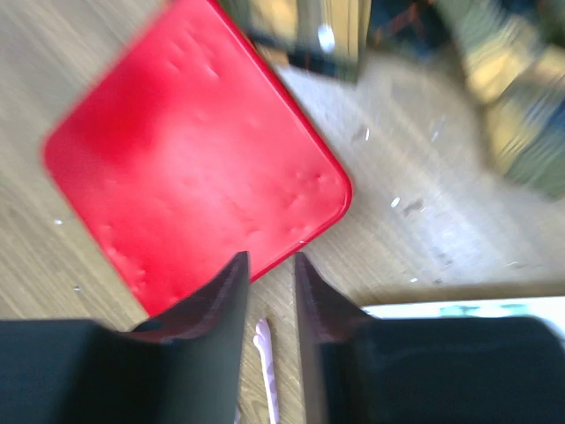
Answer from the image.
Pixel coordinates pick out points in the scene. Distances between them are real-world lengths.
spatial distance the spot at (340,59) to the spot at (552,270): 220 millimeters
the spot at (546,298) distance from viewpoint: 250 millimeters
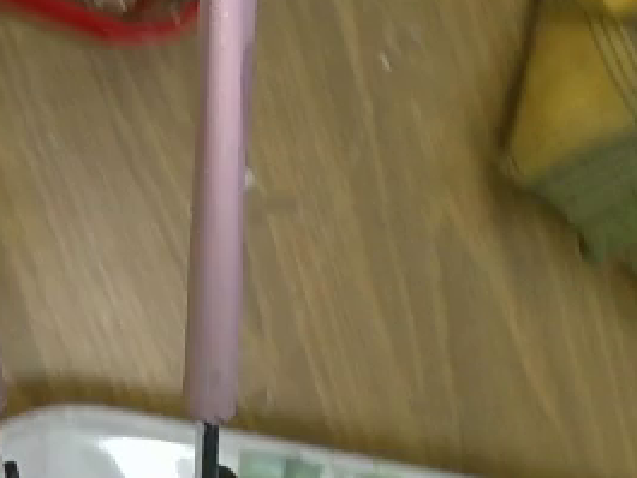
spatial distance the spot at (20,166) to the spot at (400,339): 140 millimeters
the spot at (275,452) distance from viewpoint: 303 millimeters
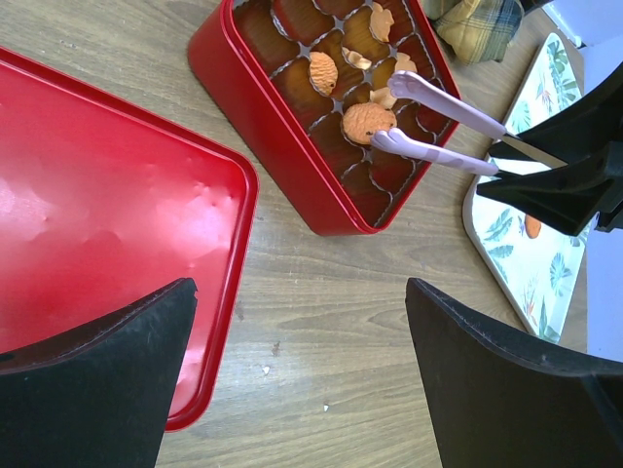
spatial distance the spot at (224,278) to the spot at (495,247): 373 millimeters
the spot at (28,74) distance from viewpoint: 203 millimeters
